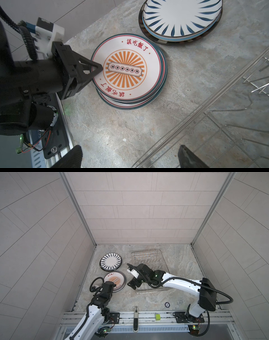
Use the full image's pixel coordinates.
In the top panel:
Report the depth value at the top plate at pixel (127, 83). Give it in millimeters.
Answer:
It's roughly 271 millimeters from the lens.
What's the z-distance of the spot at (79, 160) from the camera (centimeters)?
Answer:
About 8.1 centimeters.
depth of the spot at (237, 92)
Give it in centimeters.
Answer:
The spot at (237, 92) sits about 24.7 centimeters away.
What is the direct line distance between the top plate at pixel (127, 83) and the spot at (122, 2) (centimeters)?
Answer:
Straight line: 35.3 centimeters.
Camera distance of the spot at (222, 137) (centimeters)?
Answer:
It's roughly 21.9 centimeters from the lens.
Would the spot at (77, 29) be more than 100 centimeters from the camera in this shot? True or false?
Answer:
False
